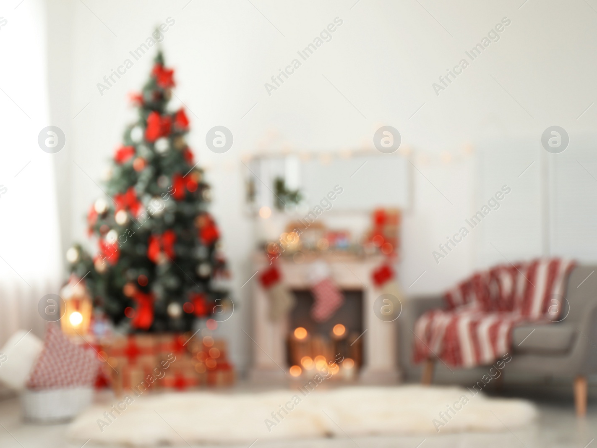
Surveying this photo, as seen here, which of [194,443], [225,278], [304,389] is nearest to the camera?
[194,443]

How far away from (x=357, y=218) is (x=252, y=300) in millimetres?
1095

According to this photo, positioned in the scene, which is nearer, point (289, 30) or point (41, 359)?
point (41, 359)

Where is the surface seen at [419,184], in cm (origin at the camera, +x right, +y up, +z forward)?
(97, 31, 518)

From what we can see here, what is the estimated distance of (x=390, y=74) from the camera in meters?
5.25

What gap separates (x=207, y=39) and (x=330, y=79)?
1.14 m

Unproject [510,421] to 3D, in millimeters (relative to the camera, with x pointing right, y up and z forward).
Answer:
(1038, -968, 3156)

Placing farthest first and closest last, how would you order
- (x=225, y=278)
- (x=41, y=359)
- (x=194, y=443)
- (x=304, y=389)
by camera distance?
(x=225, y=278) → (x=304, y=389) → (x=41, y=359) → (x=194, y=443)

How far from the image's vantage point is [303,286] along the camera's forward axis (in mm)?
5117

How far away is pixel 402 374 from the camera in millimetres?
5013

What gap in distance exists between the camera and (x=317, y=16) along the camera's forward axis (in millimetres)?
5319

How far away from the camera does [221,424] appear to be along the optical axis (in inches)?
121

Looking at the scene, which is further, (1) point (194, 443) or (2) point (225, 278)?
(2) point (225, 278)

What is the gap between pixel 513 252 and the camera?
494 cm

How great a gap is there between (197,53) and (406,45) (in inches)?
70.3

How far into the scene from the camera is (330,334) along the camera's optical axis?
17.5ft

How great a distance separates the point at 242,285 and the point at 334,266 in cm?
87

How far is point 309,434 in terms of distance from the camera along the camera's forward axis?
299 centimetres

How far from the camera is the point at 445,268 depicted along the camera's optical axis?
5108 mm

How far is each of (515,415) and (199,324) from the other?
2.83 metres

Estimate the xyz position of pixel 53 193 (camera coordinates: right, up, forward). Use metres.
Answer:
(-1.93, 0.24, 5.10)

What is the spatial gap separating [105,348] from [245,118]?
87.8 inches

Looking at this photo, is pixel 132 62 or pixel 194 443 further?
pixel 132 62
